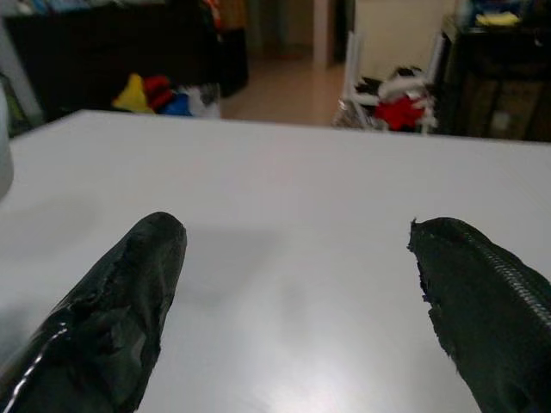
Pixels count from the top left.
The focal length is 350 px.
Measured in 3D, the distance from point [122, 268] to point [526, 268] is 8 cm.
The range from the camera to point [122, 268] is 7 cm.
Between point [324, 313] and point [123, 314], the one lying at greater depth is point [324, 313].
